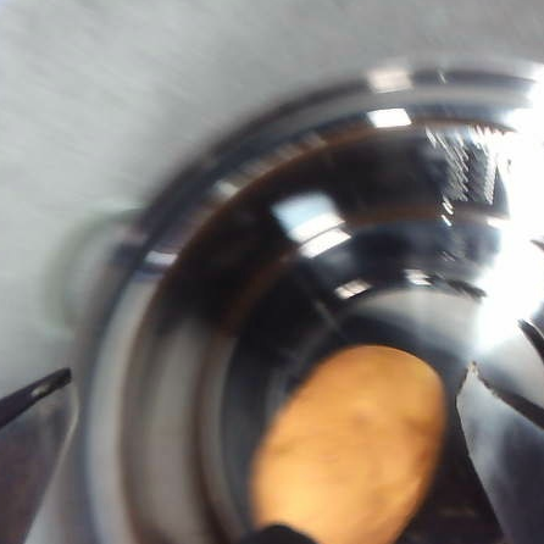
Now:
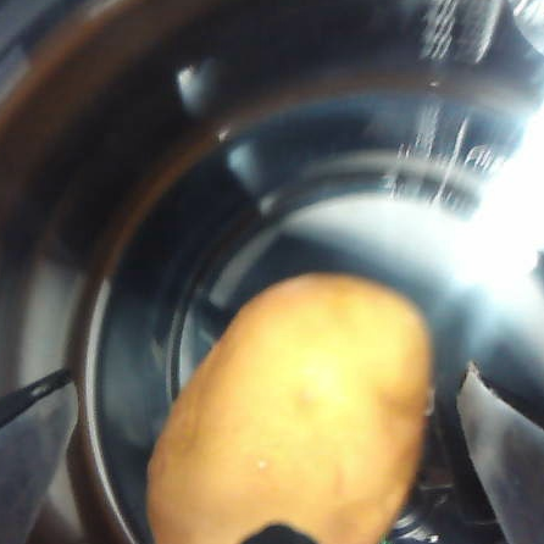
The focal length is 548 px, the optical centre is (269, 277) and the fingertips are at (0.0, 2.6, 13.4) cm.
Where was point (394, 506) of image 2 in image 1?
[413, 491]
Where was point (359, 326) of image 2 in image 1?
[394, 377]
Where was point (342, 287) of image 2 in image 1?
[386, 352]
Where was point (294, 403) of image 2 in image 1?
[351, 422]
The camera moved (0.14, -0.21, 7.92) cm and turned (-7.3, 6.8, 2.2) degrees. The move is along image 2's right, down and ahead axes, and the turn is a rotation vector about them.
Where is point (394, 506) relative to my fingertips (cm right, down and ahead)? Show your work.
Same point in image 1: (413, 491)
Lens distortion: small
Corrected for the turn = (413, 491) rotated by (7.3, -6.8, -2.2) degrees = (347, 406)
Disparity in y = 406 − 506 = -100 px
Pixels from centre = 406 − 277 = 129 px
Depth = (focal length × move down − pixels from centre × move ahead) ÷ disparity = (548 × (-0.21) − 129 × 7.92) ÷ (-100) = (-115.08 − 1021.68) ÷ (-100) = -1136.76 ÷ (-100) = 11.4 cm
Right of the camera = (x − centre x) × depth ÷ focal length = (394 − 269) × 11.4 ÷ 548 = 2.6 cm
Down from the camera = (y − centre y) × depth ÷ focal length = (506 − 277) × 11.4 ÷ 548 = 4.8 cm
Offset = (right, down, depth) − fingertips = (2.6, 4.8, 11.4) − (0.0, 2.6, 13.4) = (2.6, 2.2, -2.0) cm
Between the fingers? maybe
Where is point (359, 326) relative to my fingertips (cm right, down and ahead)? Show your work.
Same point in image 1: (394, 377)
Lens distortion: small
Corrected for the turn = (394, 377) rotated by (7.3, -6.8, -2.2) degrees = (328, 301)
Disparity in x = 328 − 359 = -31 px
Pixels from centre = 328 − 269 = 59 px
Depth = (focal length × move right − pixels from centre × move ahead) ÷ disparity = (548 × 0.14 − 59 × 7.92) ÷ (-31) = (76.72 − 467.28) ÷ (-31) = -390.56 ÷ (-31) = 12.6 cm
Right of the camera = (x − centre x) × depth ÷ focal length = (359 − 269) × 12.6 ÷ 548 = 2.1 cm
Down from the camera = (y − centre y) × depth ÷ focal length = (326 − 277) × 12.6 ÷ 548 = 1.1 cm
Offset = (right, down, depth) − fingertips = (2.1, 1.1, 12.6) − (0.0, 2.6, 13.4) = (2.1, -1.5, -0.8) cm
Between the fingers? maybe
